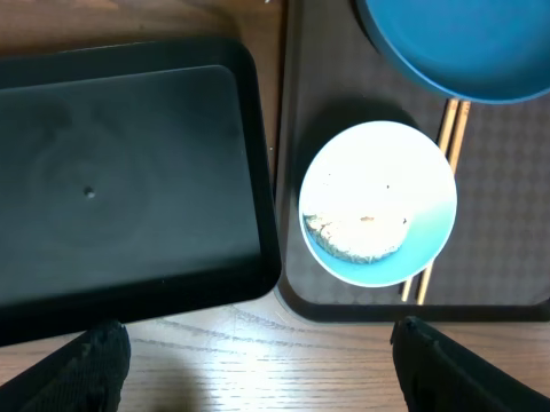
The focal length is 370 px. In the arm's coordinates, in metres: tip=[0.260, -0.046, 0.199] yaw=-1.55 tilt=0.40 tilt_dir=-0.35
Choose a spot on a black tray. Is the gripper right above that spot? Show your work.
Black tray: at (80, 200)
Where the gripper would land: (216, 227)
Offset right in the image ≈ -0.105 m
Offset up in the image ≈ 0.022 m
Image right, in the arm's axes = (cos(yaw), sin(yaw)) = (cos(-1.55), sin(-1.55)) = (0.021, -1.000)
Image up, in the arm's axes = (-sin(yaw), cos(yaw)) = (1.000, 0.021)
Move = offset right × image right + offset up × image up = -0.105 × (0.021, -1.000) + 0.022 × (1.000, 0.021) = (0.020, 0.105) m
Goal = tip + move = (0.260, -0.046) + (0.020, 0.105) = (0.280, 0.059) m
Length of the move = √(0.020² + 0.105²) = 0.107 m
Lined up (within 0.02 m)? 0.107 ≥ 0.02, so no
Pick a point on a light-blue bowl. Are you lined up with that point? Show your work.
Light-blue bowl: at (488, 50)
Where the gripper would land: (216, 227)
Offset right in the image ≈ 0.221 m
Offset up in the image ≈ 0.146 m
Image right, in the arm's axes = (cos(yaw), sin(yaw)) = (cos(-1.55), sin(-1.55)) = (0.021, -1.000)
Image up, in the arm's axes = (-sin(yaw), cos(yaw)) = (1.000, 0.021)
Move = offset right × image right + offset up × image up = 0.221 × (0.021, -1.000) + 0.146 × (1.000, 0.021) = (0.151, -0.218) m
Goal = tip + move = (0.260, -0.046) + (0.151, -0.218) = (0.411, -0.264) m
Length of the move = √(0.151² + (-0.218)²) = 0.265 m
Lined up (within 0.02 m)? 0.265 ≥ 0.02, so no
